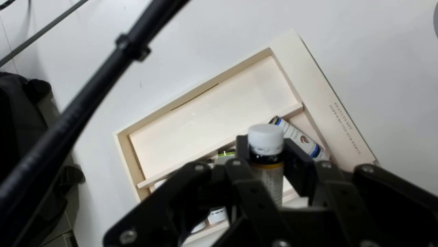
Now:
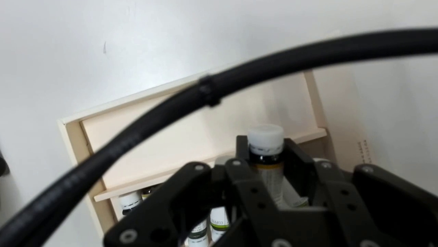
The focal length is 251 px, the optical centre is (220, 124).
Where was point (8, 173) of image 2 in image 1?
[84, 181]
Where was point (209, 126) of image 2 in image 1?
[215, 121]
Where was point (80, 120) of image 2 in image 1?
[127, 133]
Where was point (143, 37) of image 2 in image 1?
[164, 70]
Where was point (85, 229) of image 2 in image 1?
hidden
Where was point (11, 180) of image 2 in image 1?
[86, 186]
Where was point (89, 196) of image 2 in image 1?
[134, 184]
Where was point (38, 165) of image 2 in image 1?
[102, 172]
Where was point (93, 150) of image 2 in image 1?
[137, 155]
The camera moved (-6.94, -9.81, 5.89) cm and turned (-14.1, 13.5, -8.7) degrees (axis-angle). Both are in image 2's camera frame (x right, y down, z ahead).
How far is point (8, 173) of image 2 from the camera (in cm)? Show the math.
In image 1: (84, 181)
Lens distortion: small
Corrected for the turn = (84, 181) rotated by (14.1, -13.5, 8.7) degrees = (-6, 93)
Shift in y = 93 − 173 = -80 px
Pixels from centre = 93 − 124 = -31 px
Depth = (focal length × move down − pixels from centre × move ahead) / shift = (251 × (-9.81) − (-31) × 5.89) / (-80) = (-2462.31 − (-182.59)) / (-80) = -2279.72 / (-80) = 28.5 cm
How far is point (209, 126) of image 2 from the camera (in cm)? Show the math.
In image 1: (215, 121)
Lens distortion: small
Corrected for the turn = (215, 121) rotated by (14.1, -13.5, 8.7) degrees = (159, 51)
Shift in y = 51 − 126 = -75 px
Pixels from centre = 51 − 124 = -73 px
Depth = (focal length × move down − pixels from centre × move ahead) / shift = (251 × (-9.81) − (-73) × 5.89) / (-75) = (-2462.31 − (-429.97)) / (-75) = -2032.34 / (-75) = 27.1 cm
